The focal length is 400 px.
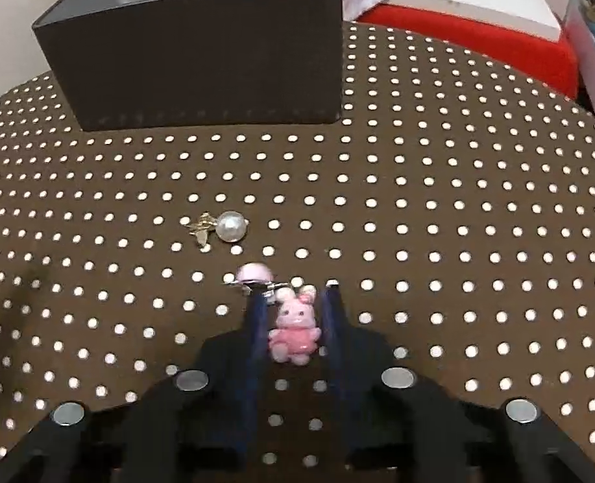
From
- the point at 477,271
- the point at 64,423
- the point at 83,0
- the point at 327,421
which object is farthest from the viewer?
the point at 83,0

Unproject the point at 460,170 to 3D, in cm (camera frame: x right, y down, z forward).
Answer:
(7.0, -3.0, 16.1)

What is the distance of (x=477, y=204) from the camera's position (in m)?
0.15

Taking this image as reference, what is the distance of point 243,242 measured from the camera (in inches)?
5.82

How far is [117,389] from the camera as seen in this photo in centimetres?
11.9

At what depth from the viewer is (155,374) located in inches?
4.78

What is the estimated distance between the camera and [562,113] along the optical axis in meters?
0.18

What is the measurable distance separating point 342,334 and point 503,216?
0.303ft

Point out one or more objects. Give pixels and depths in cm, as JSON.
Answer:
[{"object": "tabletop", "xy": [494, 271], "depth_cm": 13.4}, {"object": "pink rabbit charm", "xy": [294, 329], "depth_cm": 12.3}, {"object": "tin box", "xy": [195, 57], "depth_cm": 15.2}]

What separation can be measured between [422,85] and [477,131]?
4.2 centimetres

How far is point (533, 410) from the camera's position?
2.57 inches

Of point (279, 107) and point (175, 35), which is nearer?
point (175, 35)

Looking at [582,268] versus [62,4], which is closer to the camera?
[582,268]

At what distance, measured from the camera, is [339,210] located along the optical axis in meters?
0.15

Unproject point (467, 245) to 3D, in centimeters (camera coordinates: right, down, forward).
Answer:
(6.3, 0.2, 14.1)

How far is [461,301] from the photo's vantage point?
0.424ft

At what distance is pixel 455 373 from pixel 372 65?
0.17 m

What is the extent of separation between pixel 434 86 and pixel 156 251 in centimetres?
16.0
